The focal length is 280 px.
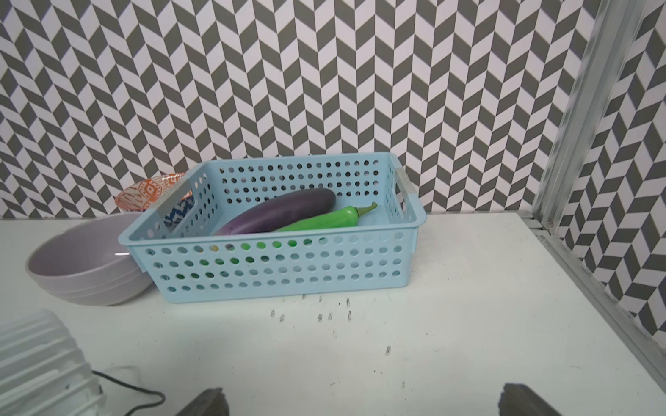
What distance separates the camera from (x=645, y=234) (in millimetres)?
324

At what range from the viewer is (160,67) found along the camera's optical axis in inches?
16.45

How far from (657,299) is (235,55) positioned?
0.585 m

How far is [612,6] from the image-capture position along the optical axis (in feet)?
1.153

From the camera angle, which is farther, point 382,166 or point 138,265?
point 382,166

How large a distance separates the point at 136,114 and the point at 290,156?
0.243m

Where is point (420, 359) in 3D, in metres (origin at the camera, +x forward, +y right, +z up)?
(0.245, 0.079, -0.128)

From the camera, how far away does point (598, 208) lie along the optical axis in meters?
0.390

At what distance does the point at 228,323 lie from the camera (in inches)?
11.16

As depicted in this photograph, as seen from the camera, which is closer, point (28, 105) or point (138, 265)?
point (138, 265)

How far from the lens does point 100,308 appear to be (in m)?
0.310

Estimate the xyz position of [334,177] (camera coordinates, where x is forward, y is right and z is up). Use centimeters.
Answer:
(45.1, 0.3, 4.2)

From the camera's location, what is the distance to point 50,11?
0.392m

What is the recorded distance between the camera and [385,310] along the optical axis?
292 millimetres

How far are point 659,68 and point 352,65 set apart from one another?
34.2 cm

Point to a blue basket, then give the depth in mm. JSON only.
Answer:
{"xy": [270, 267], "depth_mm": 287}

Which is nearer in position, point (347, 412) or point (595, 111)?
point (347, 412)

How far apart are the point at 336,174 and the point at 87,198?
45.6cm
